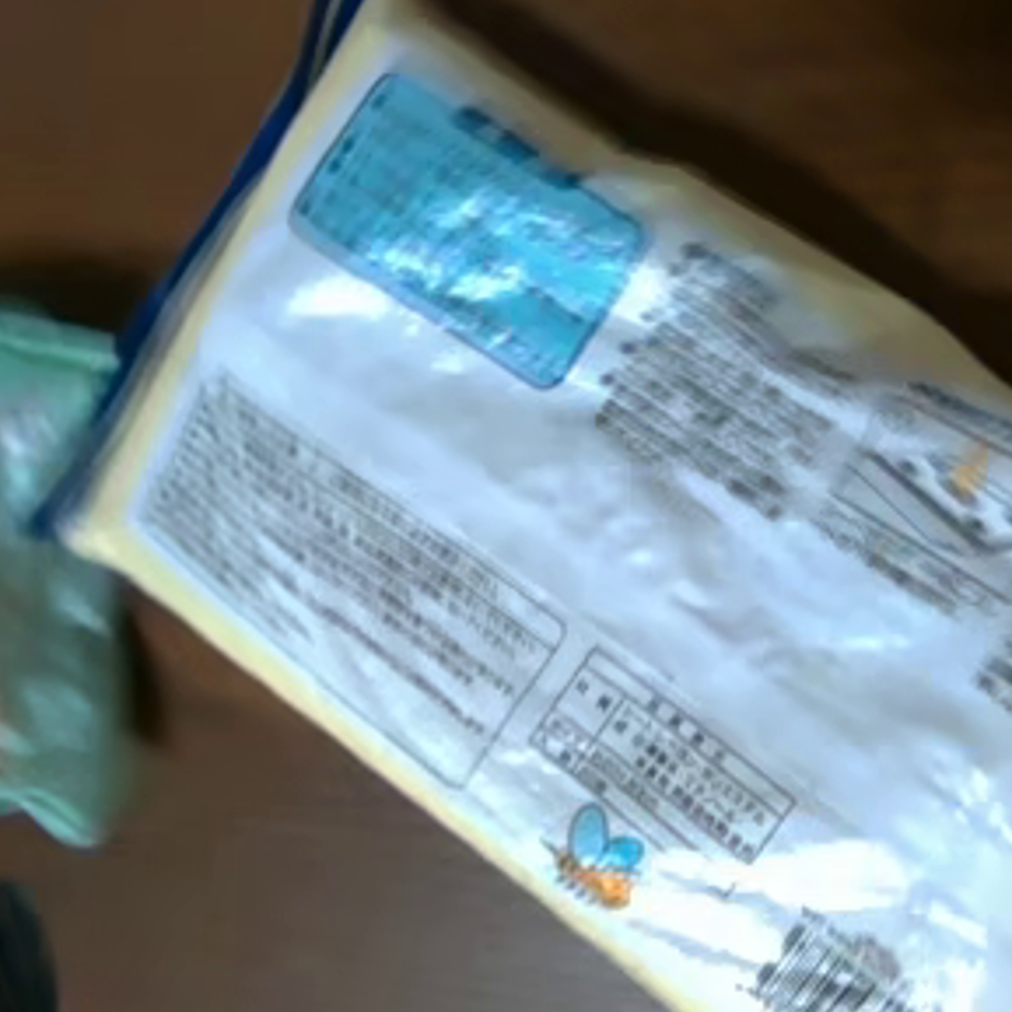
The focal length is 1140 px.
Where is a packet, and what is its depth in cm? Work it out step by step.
Position in the image: (754, 611)
Edges: (579, 930), (916, 308)
Size in the image = sqrt((916 - 579)**2 + (930 - 308)**2) = 707 px
Real size ~ 11.5 cm
Distance = focal length * real size / size in the image = 1140 * 11.5 / 707 = 18.5 cm
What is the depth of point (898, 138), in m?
0.197
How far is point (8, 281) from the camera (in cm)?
27.5
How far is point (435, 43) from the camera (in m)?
0.194
